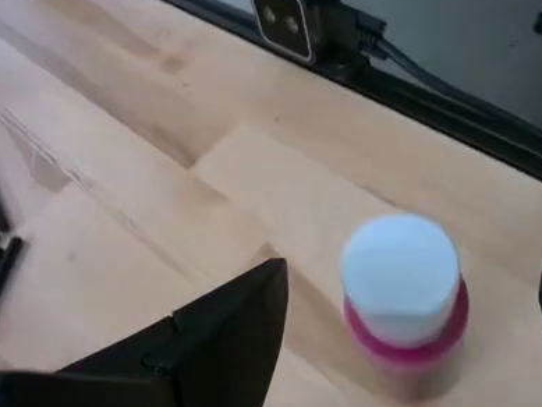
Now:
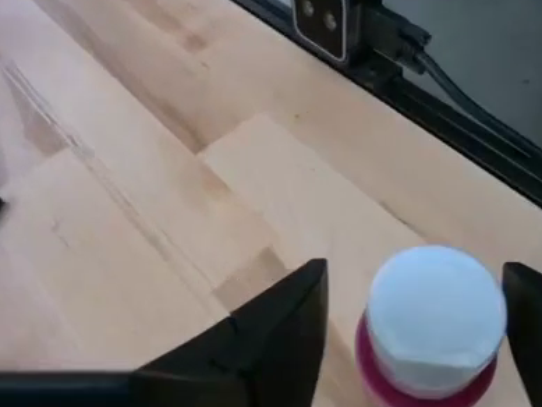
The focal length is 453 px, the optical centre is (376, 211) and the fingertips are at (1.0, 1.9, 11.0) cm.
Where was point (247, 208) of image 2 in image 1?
[242, 211]
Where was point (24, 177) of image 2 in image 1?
[38, 215]
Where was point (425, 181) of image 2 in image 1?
[404, 161]
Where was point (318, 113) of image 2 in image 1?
[295, 113]
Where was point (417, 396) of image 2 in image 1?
[403, 346]
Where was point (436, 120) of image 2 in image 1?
[407, 102]
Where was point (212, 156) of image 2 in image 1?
[203, 169]
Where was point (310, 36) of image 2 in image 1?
[276, 41]
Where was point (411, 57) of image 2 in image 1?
[372, 46]
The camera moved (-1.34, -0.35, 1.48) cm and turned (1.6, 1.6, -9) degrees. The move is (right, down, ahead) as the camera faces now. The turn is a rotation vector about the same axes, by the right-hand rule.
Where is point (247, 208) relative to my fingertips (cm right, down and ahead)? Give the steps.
In image 1: (242, 211)
Lens distortion: small
Without the rotation = (242, 211) rotated by (-1.6, -1.6, 9) degrees = (229, 202)
Parallax in x = 229 - 247 = -18 px
Pixels from centre = 229 - 376 = -147 px
Depth = (focal length × move right - pixels from centre × move ahead) / parallax = (453 × (-1.34) - (-147) × 1.48) / (-18) = (-607.02 - (-217.56)) / (-18) = -389.46 / (-18) = 21.6 cm
Right of the camera = (x - centre x) × depth / focal length = (247 - 376) × 21.6 / 453 = -6.2 cm
Down from the camera = (y - centre y) × depth / focal length = (208 - 211) × 21.6 / 453 = -0.1 cm
Offset = (right, down, depth) - fingertips = (-6.2, -0.1, 21.6) - (1.0, 1.9, 11.0) = (-7.2, -2.0, 10.6) cm
Between the fingers? no
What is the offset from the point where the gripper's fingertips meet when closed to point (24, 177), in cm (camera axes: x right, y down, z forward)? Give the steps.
In image 1: (38, 215)
Lens distortion: small
Without the rotation = (38, 215) rotated by (-1.6, -1.6, 9) degrees = (21, 173)
Parallax in y = 173 - 177 = -4 px, too small to triangulate
Depth ≈ 23.2 cm
Right of the camera ≈ -18.3 cm
Down from the camera ≈ -1.8 cm
Offset = (right, down, depth) - fingertips = (-18.3, -1.8, 23.2) - (1.0, 1.9, 11.0) = (-19.3, -3.7, 12.2) cm
Between the fingers? no
